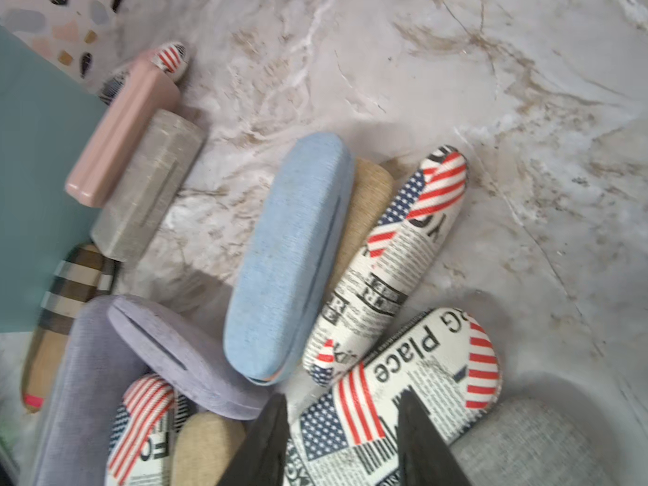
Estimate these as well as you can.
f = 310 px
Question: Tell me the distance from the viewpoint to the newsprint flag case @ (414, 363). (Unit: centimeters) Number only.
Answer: 17.7

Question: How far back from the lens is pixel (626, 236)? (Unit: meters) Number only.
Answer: 0.173

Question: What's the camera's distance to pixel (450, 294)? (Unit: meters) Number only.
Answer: 0.210

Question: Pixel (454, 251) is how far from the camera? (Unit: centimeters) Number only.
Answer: 21.6

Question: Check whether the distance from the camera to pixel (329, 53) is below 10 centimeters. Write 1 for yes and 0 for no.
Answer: 0

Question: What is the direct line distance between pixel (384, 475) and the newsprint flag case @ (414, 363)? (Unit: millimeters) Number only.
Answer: 61

